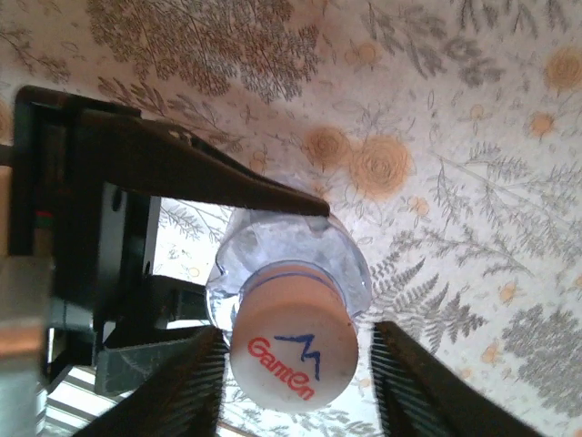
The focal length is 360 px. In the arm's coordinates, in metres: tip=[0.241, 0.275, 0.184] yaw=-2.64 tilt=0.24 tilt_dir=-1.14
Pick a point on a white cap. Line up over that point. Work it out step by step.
White cap: at (293, 355)
Where the gripper would land: (299, 340)
Gap right in the image ~ -0.002 m
Gap up in the image ~ 0.003 m
Image right, in the arm's axes = (cos(yaw), sin(yaw)) = (cos(-2.64), sin(-2.64)) = (-0.877, -0.481)
Image up, in the arm's axes = (-sin(yaw), cos(yaw)) = (0.481, -0.877)
Move = gap right * image right + gap up * image up = -0.002 * (-0.877, -0.481) + 0.003 * (0.481, -0.877) = (0.003, -0.002) m
Goal = tip + move = (0.241, 0.275) + (0.003, -0.002) = (0.244, 0.273) m
Length of the move = sqrt(0.003**2 + (-0.002)**2) = 0.004 m
Lined up before moving (within 0.02 m)? 0.004 < 0.02, so yes
